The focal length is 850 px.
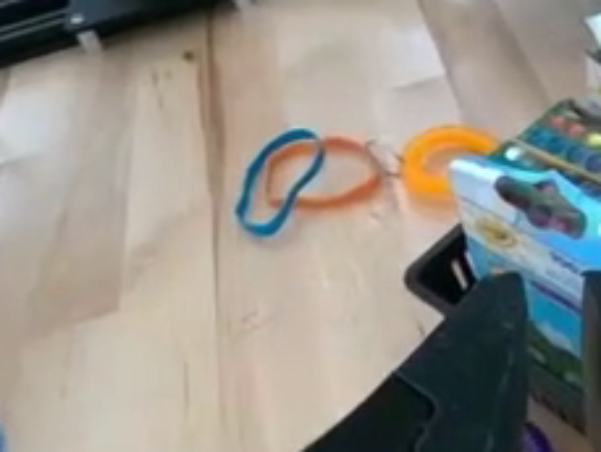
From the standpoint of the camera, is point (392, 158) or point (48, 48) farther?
point (48, 48)

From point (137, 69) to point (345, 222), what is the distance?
23.0 centimetres

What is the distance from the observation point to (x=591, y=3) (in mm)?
478

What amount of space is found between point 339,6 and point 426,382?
51.4cm

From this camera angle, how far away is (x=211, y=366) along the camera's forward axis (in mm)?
382

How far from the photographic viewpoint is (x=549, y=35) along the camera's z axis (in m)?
0.47

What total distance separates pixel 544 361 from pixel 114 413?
0.618 feet

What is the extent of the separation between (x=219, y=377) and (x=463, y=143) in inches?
6.31

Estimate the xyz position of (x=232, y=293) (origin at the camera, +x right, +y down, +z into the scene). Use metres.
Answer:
(-0.029, 0.030, 0.409)

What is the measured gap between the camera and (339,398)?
34.6 centimetres

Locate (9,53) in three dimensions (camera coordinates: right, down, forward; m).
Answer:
(-0.196, -0.120, 0.634)

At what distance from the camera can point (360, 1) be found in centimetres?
55.8

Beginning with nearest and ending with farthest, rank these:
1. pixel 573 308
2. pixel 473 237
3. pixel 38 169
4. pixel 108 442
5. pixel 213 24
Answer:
pixel 573 308 < pixel 473 237 < pixel 108 442 < pixel 38 169 < pixel 213 24

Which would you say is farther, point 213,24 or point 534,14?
point 213,24

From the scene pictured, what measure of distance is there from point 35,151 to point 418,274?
0.32 metres

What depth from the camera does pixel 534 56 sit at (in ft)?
1.51

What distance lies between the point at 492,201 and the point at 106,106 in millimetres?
365

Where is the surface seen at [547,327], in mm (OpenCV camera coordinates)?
(80, 33, 268)

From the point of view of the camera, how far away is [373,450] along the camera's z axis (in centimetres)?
6.4

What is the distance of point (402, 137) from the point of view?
44.8 centimetres

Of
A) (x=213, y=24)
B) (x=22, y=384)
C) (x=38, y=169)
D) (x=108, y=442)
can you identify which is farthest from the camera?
(x=213, y=24)

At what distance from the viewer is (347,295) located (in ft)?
1.26

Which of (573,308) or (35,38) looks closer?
(573,308)
